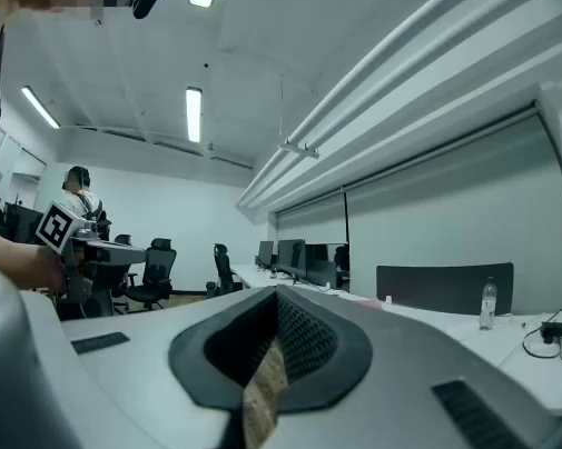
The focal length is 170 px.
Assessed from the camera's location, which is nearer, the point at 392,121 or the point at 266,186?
the point at 392,121

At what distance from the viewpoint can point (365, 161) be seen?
1.273 m

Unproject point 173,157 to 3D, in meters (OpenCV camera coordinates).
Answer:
(-2.664, -1.599, 3.469)

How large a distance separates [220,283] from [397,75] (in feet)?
9.976

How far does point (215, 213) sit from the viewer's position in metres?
3.709

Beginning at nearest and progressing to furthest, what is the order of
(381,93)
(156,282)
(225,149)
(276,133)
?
(381,93) < (156,282) < (276,133) < (225,149)

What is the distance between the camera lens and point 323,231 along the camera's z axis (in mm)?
2104

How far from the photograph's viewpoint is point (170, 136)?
124.43 inches

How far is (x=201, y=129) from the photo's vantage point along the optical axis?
294.2 cm

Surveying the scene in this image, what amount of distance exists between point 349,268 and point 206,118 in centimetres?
339.3

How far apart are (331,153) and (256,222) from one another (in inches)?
108.11

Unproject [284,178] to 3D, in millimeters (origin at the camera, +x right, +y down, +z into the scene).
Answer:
(53, -701, 2482)

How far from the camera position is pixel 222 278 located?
251.0 cm

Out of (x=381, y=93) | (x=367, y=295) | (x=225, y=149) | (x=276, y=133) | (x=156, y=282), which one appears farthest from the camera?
(x=225, y=149)

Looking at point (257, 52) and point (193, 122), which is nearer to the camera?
point (257, 52)

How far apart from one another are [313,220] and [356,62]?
1.957 metres

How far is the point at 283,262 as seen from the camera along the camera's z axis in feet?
6.823

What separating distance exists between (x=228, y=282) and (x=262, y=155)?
2.855m

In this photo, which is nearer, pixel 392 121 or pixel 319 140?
pixel 392 121

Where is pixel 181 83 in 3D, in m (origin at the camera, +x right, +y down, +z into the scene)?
(-1.553, -2.148, 1.829)

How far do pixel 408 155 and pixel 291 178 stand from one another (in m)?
1.510

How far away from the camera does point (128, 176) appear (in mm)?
2905

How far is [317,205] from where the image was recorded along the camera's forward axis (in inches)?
87.97
